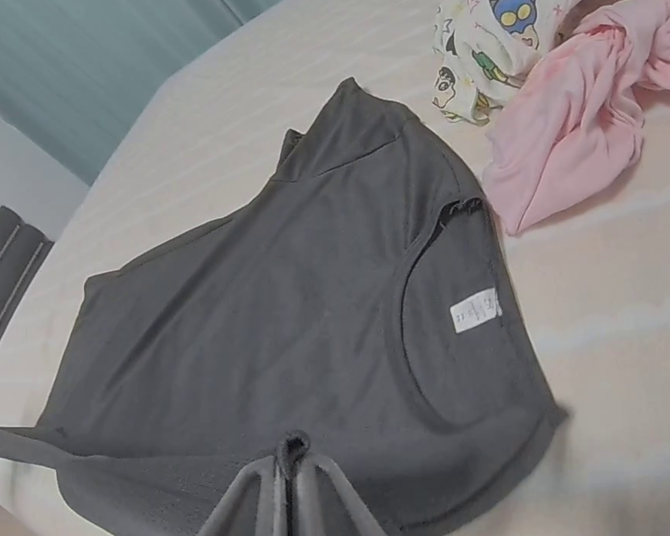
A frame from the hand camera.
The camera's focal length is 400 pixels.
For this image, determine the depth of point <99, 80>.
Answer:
178 centimeters.
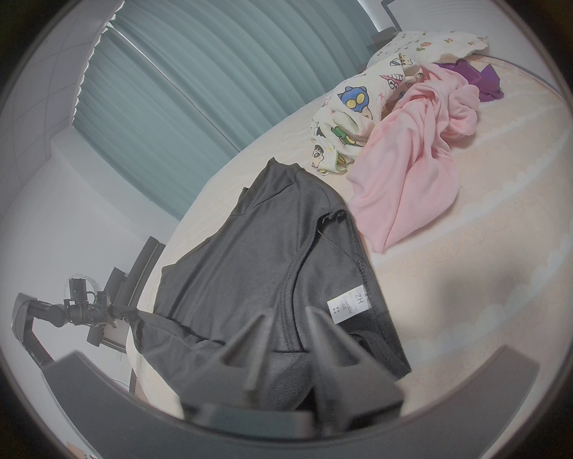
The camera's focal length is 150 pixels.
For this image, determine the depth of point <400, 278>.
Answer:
9 centimeters.
